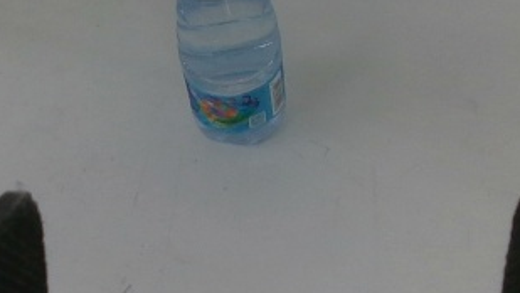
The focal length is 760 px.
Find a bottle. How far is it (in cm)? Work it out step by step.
Pixel: (228, 24)
Endpoints: (177, 36), (276, 25)
Span in the image = √((276 - 177)² + (36 - 25)²) = 100 px
True span ≈ 5.8 cm
Distance = focal length × true span / span in the image = 760 × 5.8 / 100 = 44.1 cm
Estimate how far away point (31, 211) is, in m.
0.11
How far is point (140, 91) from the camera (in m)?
0.56
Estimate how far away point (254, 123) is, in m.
0.49
